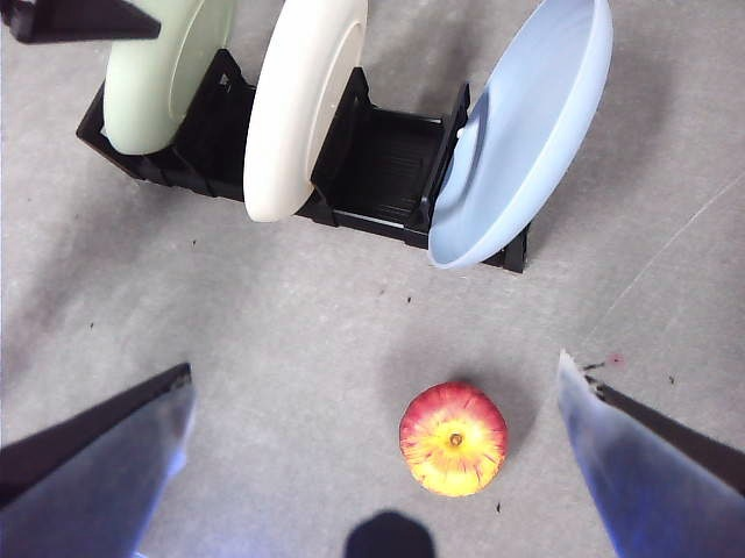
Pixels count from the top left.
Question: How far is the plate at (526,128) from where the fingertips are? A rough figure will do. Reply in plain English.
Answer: 0.27 meters, roughly.

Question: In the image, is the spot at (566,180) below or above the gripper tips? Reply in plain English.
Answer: The spot at (566,180) appears above the gripper tips in the image.

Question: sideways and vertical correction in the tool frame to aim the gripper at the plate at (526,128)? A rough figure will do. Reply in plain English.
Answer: Move 0.10 meters to the right and 0.04 meters up.

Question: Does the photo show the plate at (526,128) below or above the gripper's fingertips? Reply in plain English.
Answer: In the photo, the plate at (526,128) is above the gripper's fingertips.

